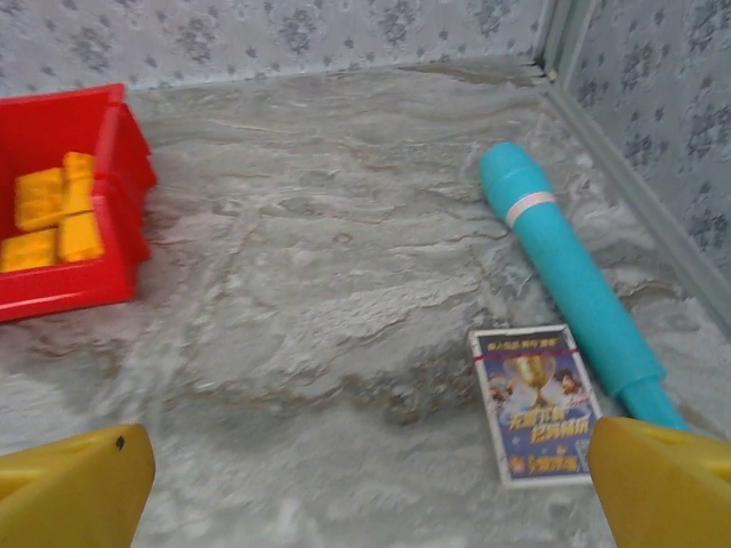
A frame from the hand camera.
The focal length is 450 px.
Q: What's the z-distance of the small printed card @ (x=537, y=402) from the camera?
Options: 12.0 cm | 23.9 cm
A: 23.9 cm
Q: What's the z-distance of the spot at (x=191, y=271) from the camera?
Options: 16.9 cm | 8.6 cm | 32.9 cm | 4.4 cm
A: 32.9 cm
Q: What's the z-distance of the spot at (x=567, y=69) from the camera?
Options: 17.2 cm | 54.3 cm | 30.6 cm
A: 54.3 cm
Q: What's the z-distance of the spot at (x=692, y=33) from the camera?
Options: 71.9 cm | 36.6 cm
A: 36.6 cm
Q: What's the z-distance of the spot at (x=639, y=250) from the camera?
Options: 32.9 cm | 53.0 cm
A: 32.9 cm
Q: What's the z-distance of the spot at (x=535, y=426) from the camera?
Options: 35.1 cm | 23.2 cm
A: 23.2 cm
